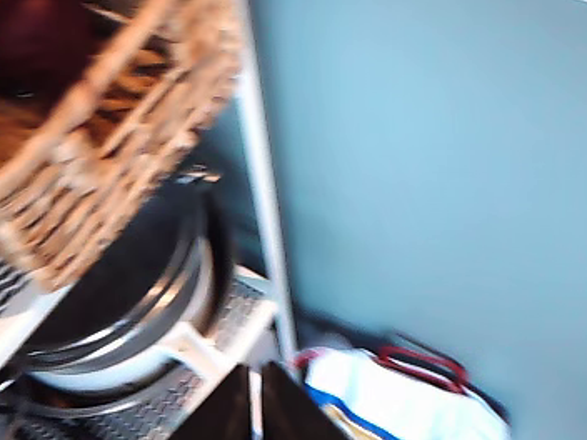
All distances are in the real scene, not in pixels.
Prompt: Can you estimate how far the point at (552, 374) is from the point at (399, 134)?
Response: 29.6 cm

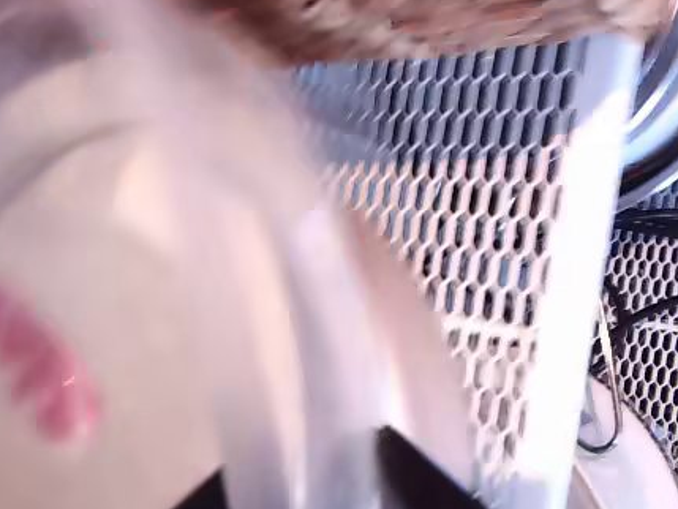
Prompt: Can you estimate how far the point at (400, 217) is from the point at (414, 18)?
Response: 9.0 cm

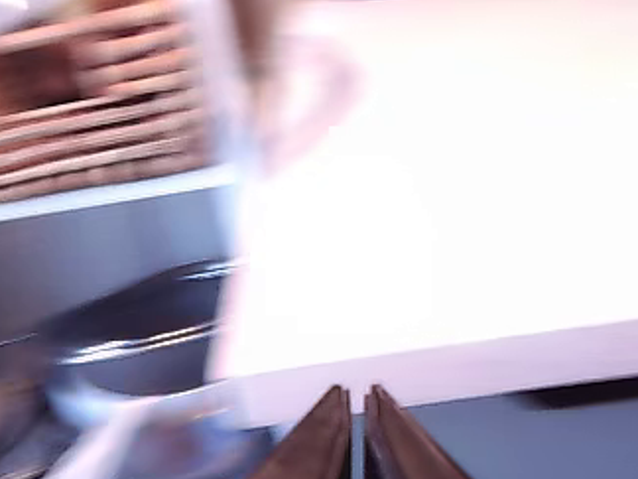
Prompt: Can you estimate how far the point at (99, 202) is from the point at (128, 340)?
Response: 16.8 cm

